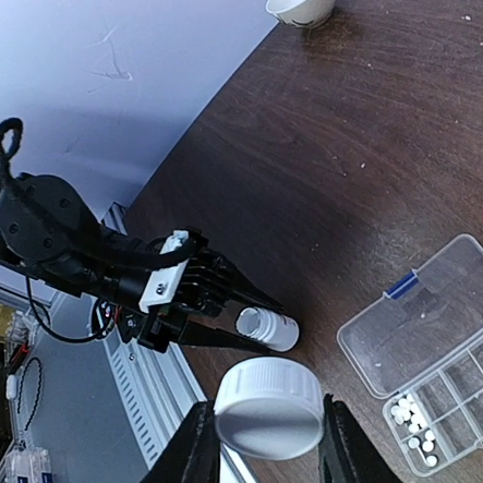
Operator: i wonder if the white bottle at pixel 264,326 is wider than 3in
True or false?
Robot: False.
Operator: Work out how far the white cap at pixel 269,406 is from the pill organizer at pixel 446,342. In inches, please. Number only.
Robot: 8.6
Operator: How far is the pill organizer from me, looking through this camera (inches)? Number only.
Robot: 9.6
